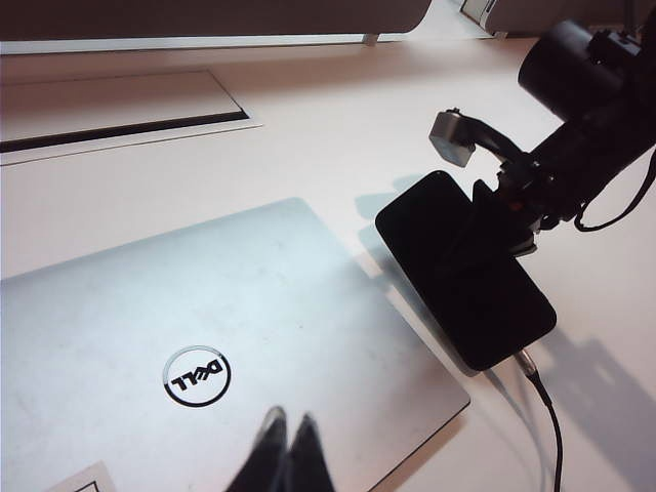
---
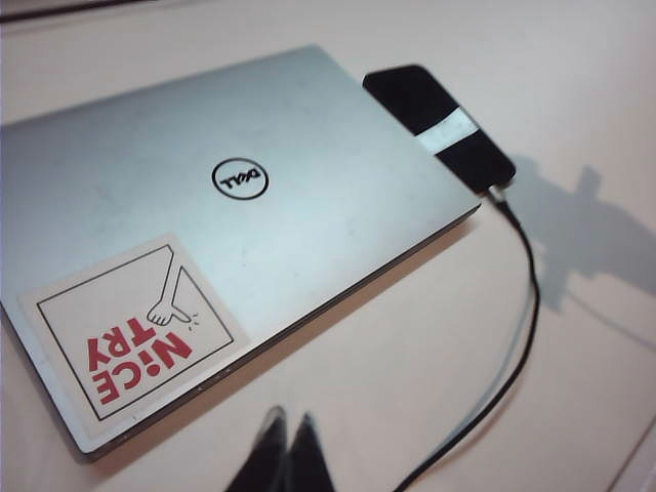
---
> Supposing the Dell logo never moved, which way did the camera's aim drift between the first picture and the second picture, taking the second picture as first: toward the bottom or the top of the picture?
the top
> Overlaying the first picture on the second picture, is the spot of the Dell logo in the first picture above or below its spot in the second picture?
below
